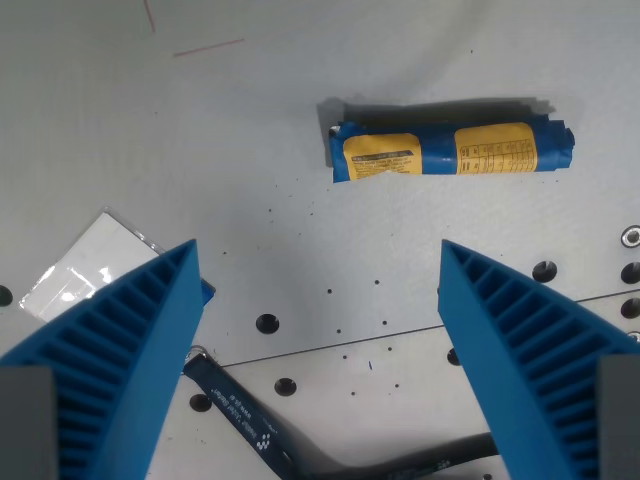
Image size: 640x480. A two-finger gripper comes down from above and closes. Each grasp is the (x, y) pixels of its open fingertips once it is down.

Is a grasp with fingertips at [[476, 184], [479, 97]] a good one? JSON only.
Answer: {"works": true}

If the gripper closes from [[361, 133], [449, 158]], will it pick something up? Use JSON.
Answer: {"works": false, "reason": "too_narrow"}

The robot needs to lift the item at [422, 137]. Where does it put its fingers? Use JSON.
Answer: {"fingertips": [[443, 180], [444, 105]]}

